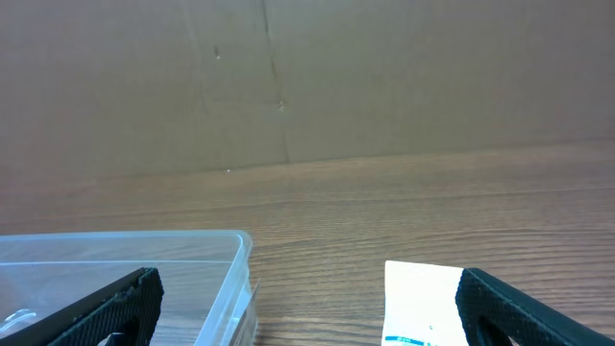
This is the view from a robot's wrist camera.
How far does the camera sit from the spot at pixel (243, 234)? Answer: Around 27.6 centimetres.
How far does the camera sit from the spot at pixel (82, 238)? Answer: Around 30.7 centimetres.
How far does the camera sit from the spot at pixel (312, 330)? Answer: Around 29.4 centimetres.
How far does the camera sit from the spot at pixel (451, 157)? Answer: Around 58.6 centimetres.
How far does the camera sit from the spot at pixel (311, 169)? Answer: Around 61.2 centimetres.
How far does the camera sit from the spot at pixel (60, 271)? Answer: Around 33.1 centimetres.
